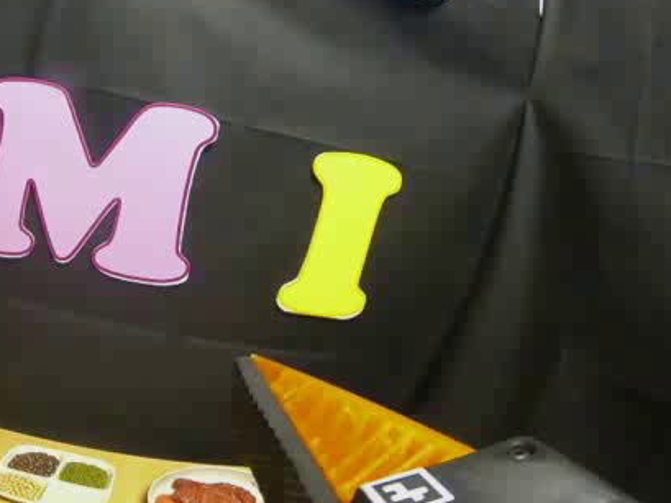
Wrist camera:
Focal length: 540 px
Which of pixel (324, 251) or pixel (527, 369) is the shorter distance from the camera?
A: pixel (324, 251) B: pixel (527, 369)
A

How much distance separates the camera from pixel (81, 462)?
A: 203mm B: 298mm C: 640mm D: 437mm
C

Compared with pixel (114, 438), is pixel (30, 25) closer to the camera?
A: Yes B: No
A

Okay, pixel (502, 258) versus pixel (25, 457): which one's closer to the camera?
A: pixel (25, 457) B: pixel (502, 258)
A

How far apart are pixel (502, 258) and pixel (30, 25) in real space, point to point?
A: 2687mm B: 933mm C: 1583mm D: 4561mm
B

